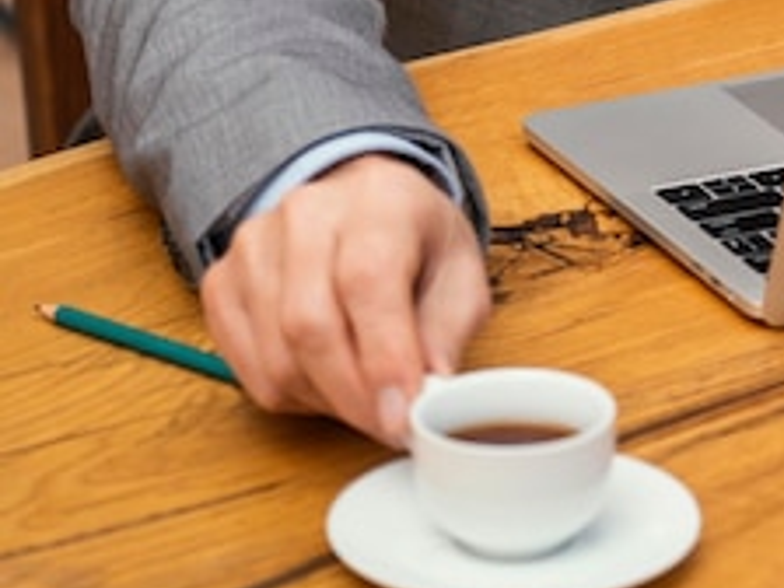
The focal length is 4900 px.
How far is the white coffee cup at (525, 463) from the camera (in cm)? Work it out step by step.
Edge pixels: (410, 458), (615, 458)
Physical span across the view: about 6.5 cm
Span in pixels = 615 - 410 = 205 px
Distance from the camera = focal length * physical span / span in pixels = 4900 * 6.5 / 205 = 155.4 cm
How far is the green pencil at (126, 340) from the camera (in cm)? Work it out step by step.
Edge pixels: (40, 308), (233, 373)
Physical span across the view: about 7.2 cm
Span in pixels = sqrt((233 - 40)^2 + (373 - 308)^2) = 204 px
Distance from the camera = focal length * physical span / span in pixels = 4900 * 7.2 / 204 = 172.9 cm
